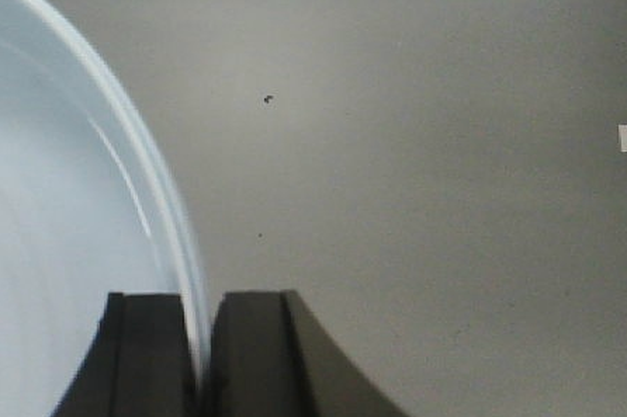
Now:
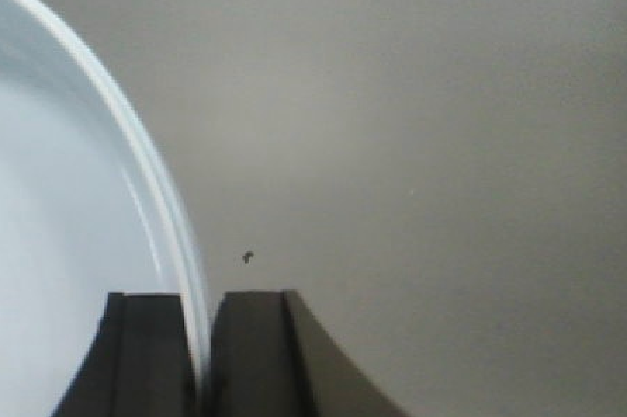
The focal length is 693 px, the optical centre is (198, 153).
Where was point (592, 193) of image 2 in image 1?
[547, 85]
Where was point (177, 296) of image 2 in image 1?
on the gripper
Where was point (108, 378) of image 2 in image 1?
on the gripper
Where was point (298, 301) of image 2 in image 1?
on the gripper
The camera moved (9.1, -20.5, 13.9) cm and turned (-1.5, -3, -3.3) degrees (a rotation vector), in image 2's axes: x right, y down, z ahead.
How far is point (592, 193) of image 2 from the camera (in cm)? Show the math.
In image 1: (547, 85)
Lens distortion: small
Without the rotation = (547, 85) rotated by (1.5, 3, 3.3) degrees = (599, 86)
Disparity in y = 86 - 193 = -107 px
Pixels from centre = 86 - 153 = -67 px
Depth = (focal length * move down - pixels from centre * move ahead) / disparity = (693 * (-20.5) - (-67) * 13.9) / (-107) = (-14206.5 - (-931.3)) / (-107) = -13275.2 / (-107) = 124.1 cm
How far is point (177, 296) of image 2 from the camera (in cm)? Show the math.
In image 1: it moves with the camera, so can't triangulate
Estimated depth ≈ 10.7 cm
